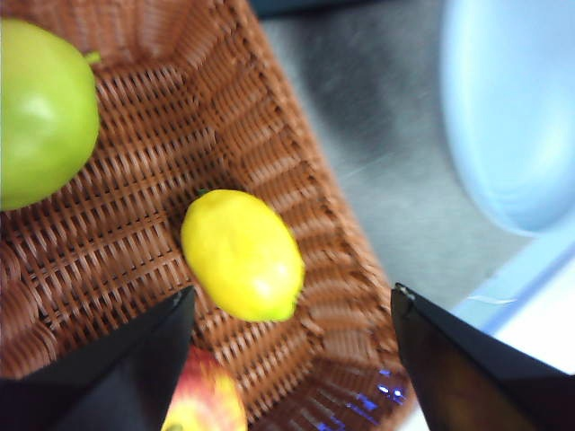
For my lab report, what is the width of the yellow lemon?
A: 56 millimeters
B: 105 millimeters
A
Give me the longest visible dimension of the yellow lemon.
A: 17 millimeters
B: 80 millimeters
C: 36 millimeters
B
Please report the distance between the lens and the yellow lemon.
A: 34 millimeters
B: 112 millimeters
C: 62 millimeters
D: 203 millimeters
D
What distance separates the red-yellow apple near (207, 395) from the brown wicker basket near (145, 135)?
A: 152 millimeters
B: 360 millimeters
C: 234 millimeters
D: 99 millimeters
A
